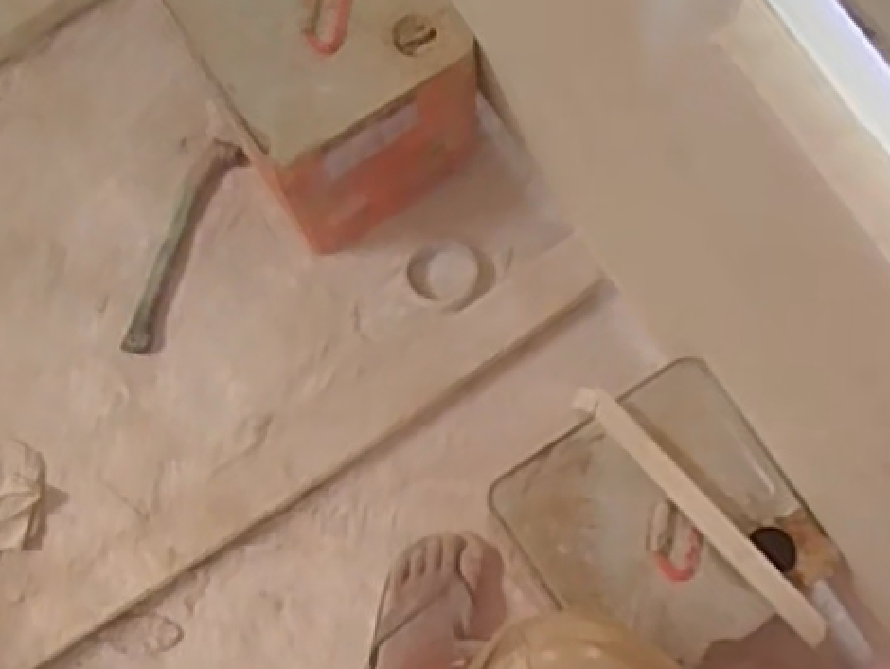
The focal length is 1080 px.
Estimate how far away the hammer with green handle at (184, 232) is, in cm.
125.1
